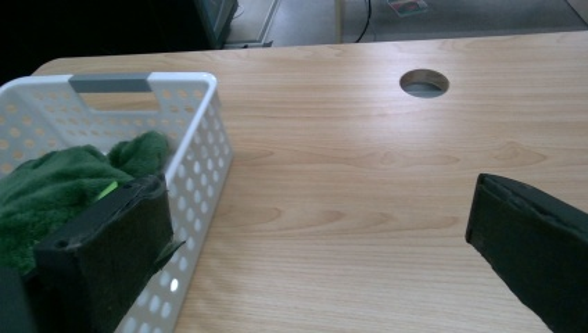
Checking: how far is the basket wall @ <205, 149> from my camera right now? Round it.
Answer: 23 centimeters.
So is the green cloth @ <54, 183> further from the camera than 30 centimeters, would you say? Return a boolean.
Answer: False
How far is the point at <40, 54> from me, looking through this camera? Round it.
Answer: 109 centimeters.
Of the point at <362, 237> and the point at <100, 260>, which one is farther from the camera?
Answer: The point at <362, 237>.
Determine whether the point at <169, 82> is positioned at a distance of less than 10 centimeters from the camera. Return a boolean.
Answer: False
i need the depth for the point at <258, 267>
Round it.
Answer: 22 centimeters.
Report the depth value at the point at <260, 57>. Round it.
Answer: 39 centimeters.
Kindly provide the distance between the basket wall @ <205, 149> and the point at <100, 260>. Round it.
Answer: 18 centimeters.
